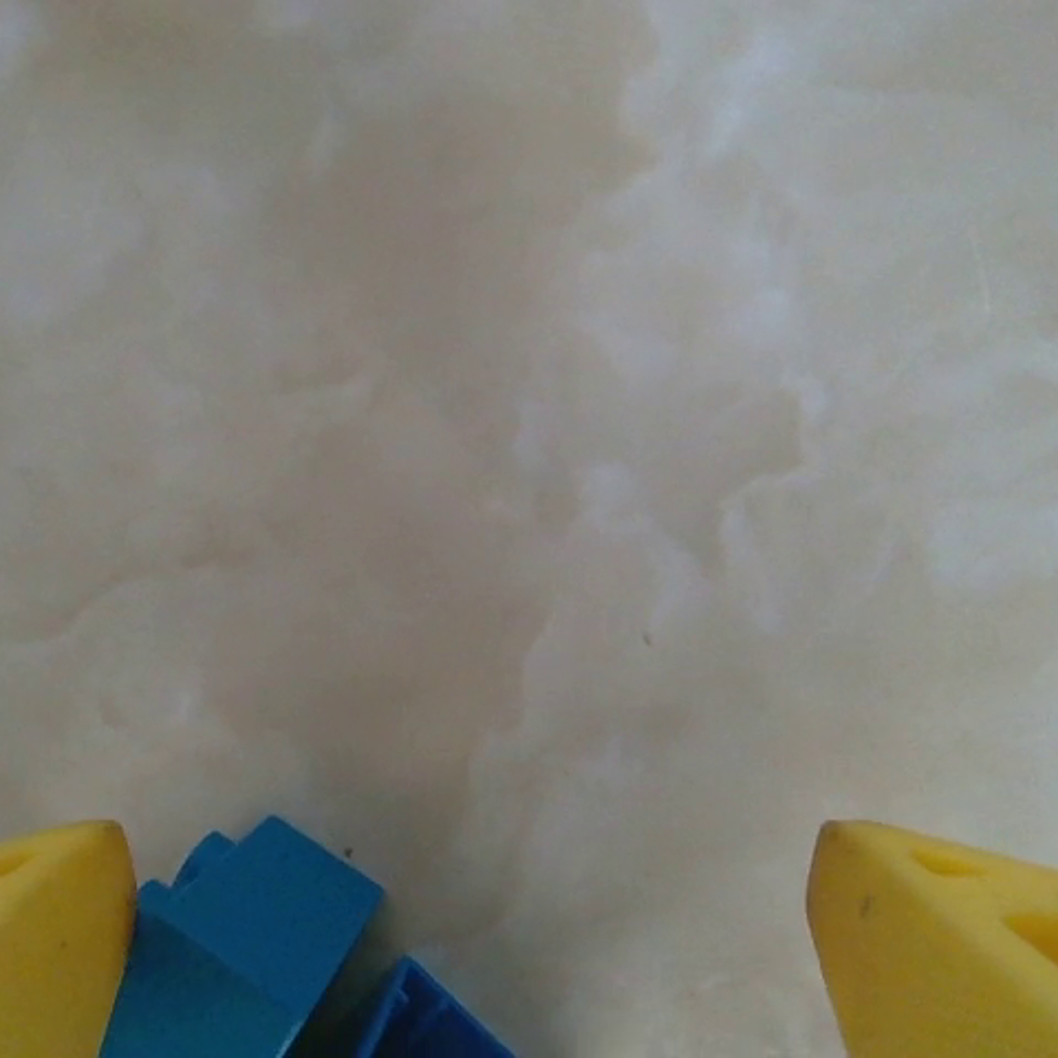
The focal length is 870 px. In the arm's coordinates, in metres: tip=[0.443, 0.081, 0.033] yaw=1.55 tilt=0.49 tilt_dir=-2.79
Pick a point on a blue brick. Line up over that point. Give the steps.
Blue brick: pixel (247, 926)
Going straight down, the gripper lands at: (504, 802)
Offset right in the picture ≈ -0.027 m
Offset up in the picture ≈ -0.010 m
Picture right, in the arm's axes = (cos(yaw), sin(yaw)) = (cos(1.55), sin(1.55)) = (0.021, 1.000)
Picture up, in the arm's axes = (-sin(yaw), cos(yaw)) = (-1.000, 0.021)
Move = offset right × picture right + offset up × picture up = -0.027 × (0.021, 1.000) + (-0.010) × (-1.000, 0.021) = (0.009, -0.027) m
New position = tip + move = (0.443, 0.081) + (0.009, -0.027) = (0.452, 0.054) m
Distance to move = √(0.009² + (-0.027)²) = 0.028 m
Lined up before moving (within 0.02 m)? 0.028 ≥ 0.02, so no
